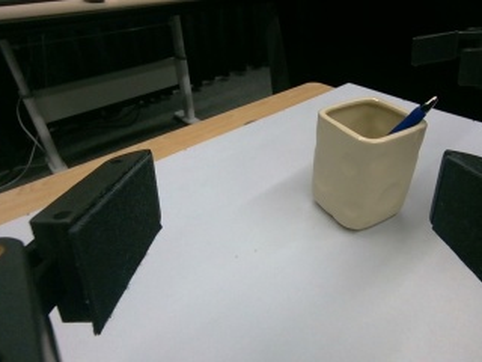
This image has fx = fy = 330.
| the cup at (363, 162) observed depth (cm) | 28.2 |
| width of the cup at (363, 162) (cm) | 9.6 |
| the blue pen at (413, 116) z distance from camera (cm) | 29.9 |
